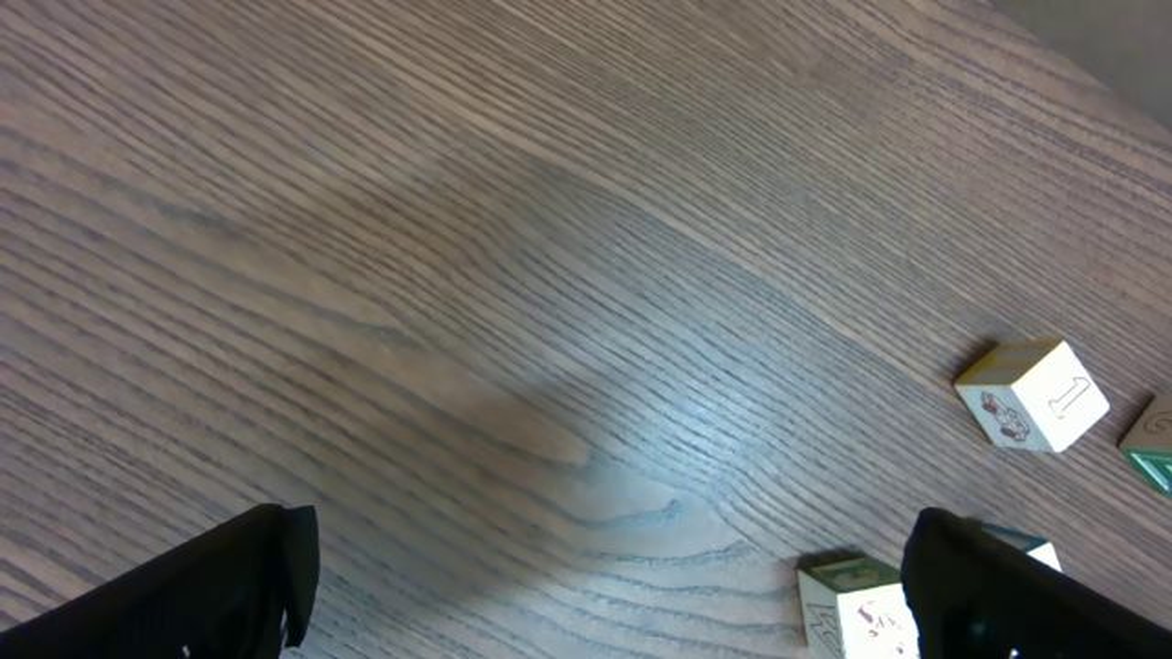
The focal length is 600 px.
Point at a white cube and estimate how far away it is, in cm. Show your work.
Location: (1028, 390)
Endpoints: (998, 348), (1066, 446)
Apparent size = sqrt((1066 - 998)**2 + (446 - 348)**2) = 119 px
Actual size ~ 4.3 cm
Depth = focal length * actual size / apparent size = 600 * 4.3 / 119 = 21.7 cm
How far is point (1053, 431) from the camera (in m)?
0.213
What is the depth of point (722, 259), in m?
0.236
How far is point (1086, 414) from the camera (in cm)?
21.4
